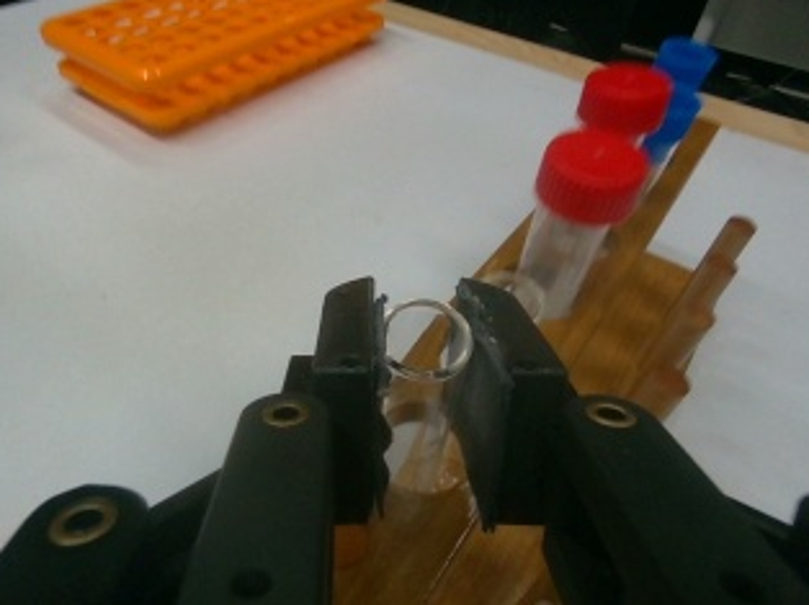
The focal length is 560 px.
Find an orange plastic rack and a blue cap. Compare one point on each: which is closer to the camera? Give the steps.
Orange plastic rack: pixel (173, 50), depth ≈ 35.6 cm
Blue cap: pixel (684, 60), depth ≈ 16.6 cm
Comparison: 16.6 < 35.6
Closer: blue cap
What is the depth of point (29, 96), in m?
0.404
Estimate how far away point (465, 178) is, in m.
0.339
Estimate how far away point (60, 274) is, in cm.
27.5
